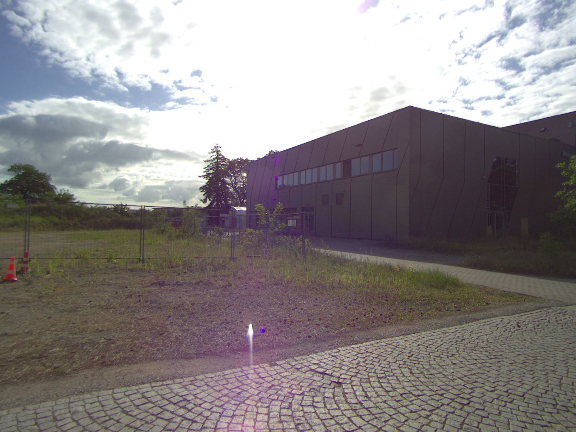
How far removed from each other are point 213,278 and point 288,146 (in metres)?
34.8

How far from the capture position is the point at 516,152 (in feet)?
115

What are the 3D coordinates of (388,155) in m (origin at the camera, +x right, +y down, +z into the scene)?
(8.93, -5.21, 32.26)

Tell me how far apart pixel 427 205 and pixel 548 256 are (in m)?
16.1

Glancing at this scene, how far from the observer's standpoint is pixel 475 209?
104ft

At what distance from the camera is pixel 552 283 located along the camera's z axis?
9691 mm

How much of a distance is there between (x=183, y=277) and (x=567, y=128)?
66457 millimetres

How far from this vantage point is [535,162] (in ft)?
121

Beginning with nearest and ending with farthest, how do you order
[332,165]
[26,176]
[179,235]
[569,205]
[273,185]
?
1. [569,205]
2. [179,235]
3. [332,165]
4. [273,185]
5. [26,176]

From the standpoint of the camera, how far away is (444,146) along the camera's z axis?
2945 centimetres

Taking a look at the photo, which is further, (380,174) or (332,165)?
(332,165)

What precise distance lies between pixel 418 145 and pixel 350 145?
21.8 feet

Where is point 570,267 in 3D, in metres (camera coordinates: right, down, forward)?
(9.13, 1.60, 11.95)

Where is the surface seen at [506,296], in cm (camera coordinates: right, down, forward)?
(455, 161, 761)

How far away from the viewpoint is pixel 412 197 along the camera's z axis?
2737cm

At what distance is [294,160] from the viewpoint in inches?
1613

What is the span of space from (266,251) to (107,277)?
7.66m

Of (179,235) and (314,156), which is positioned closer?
(179,235)

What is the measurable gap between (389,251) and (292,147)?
26.2 m

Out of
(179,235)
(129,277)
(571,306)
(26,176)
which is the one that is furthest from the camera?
(26,176)

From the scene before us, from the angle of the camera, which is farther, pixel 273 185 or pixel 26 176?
pixel 26 176

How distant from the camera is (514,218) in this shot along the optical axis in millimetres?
34721

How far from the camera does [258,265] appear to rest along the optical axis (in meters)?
11.3
